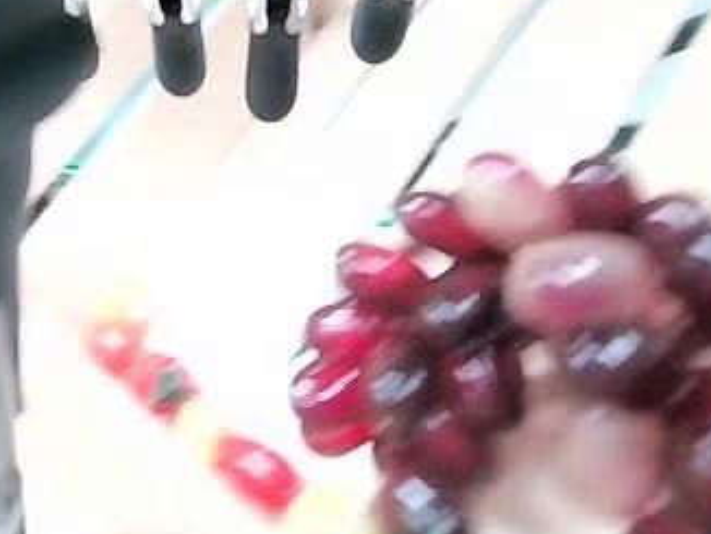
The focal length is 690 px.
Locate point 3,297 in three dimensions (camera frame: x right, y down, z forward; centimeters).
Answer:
(-3.8, 0.4, 7.0)

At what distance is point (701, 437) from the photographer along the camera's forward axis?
0.141 metres

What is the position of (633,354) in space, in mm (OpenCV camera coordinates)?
(51, 16, 150)

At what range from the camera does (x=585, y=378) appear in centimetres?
15.3

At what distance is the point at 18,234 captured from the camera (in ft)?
0.228

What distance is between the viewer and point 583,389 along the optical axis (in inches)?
6.09

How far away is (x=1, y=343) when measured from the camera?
0.073 meters

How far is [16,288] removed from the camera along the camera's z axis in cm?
7.3

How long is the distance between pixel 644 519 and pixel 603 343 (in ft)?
0.107

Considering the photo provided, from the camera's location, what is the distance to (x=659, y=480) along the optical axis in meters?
0.146

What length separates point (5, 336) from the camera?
0.074m

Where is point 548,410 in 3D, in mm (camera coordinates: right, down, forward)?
(40, 31, 166)

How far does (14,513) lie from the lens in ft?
0.287
